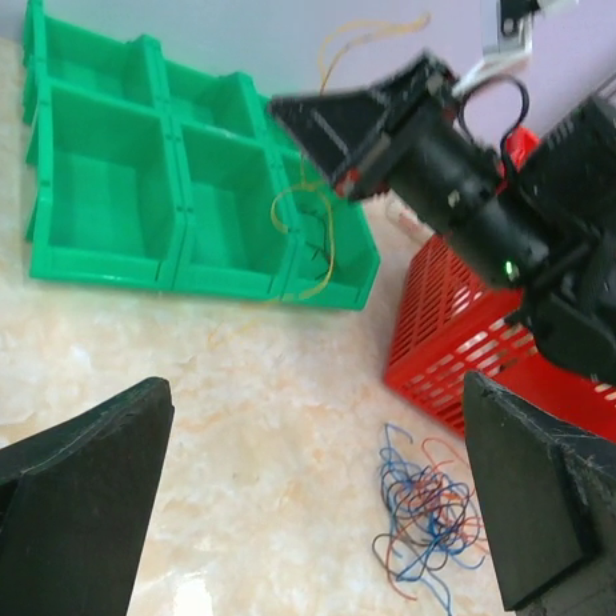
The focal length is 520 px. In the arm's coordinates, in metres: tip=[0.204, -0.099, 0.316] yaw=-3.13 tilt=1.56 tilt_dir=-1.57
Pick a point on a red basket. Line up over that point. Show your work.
Red basket: at (454, 332)
Spot straight below the gripper: (74, 587)
Gap right in the image ≈ 0.269 m
Gap up in the image ≈ 0.244 m
Image right, in the arm's axes = (cos(yaw), sin(yaw)) = (cos(-3.13), sin(-3.13)) = (-1.000, -0.012)
Image up, in the arm's axes = (-sin(yaw), cos(yaw)) = (0.012, -1.000)
Move = gap right * image right + gap up * image up = 0.269 * (-1.000, -0.012) + 0.244 * (0.012, -1.000) = (-0.266, -0.247) m
Goal = tip + move = (0.204, -0.099) + (-0.266, -0.247) = (-0.062, -0.346) m
Length of the move = sqrt((-0.266)^2 + (-0.247)^2) = 0.363 m
Lined up before the move (within 0.02 m)? 0.363 >= 0.02, so no
